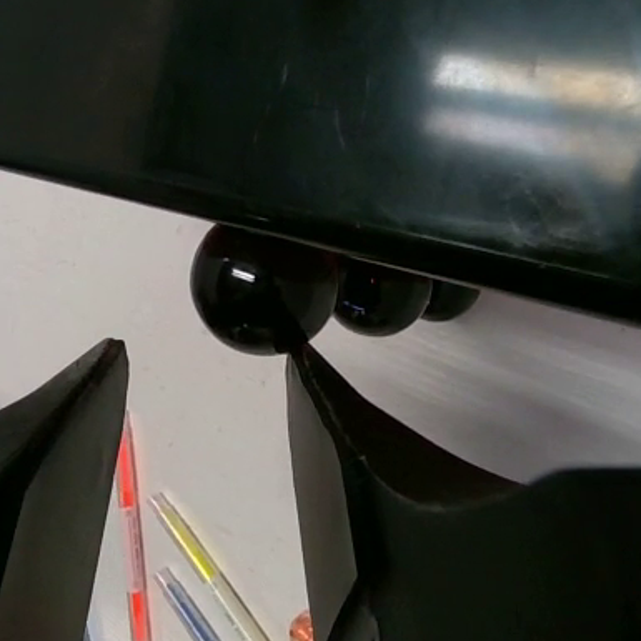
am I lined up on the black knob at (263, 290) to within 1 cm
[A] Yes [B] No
[B]
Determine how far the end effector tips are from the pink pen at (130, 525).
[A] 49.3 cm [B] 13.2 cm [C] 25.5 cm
[C]
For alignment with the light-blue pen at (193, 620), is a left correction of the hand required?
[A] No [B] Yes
[B]
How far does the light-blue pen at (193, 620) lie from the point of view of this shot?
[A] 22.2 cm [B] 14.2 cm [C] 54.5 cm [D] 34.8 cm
[D]
